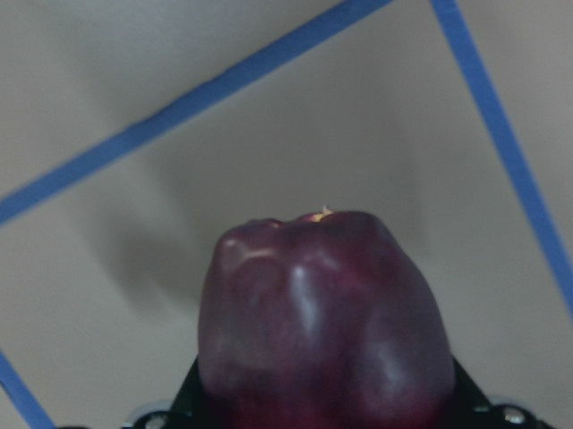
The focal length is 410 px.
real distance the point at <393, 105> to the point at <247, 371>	125 mm
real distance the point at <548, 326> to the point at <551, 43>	134 mm
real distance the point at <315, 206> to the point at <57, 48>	124 mm
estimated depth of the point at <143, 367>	193 mm
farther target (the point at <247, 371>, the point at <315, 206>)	the point at <315, 206>
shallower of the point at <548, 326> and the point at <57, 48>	the point at <57, 48>
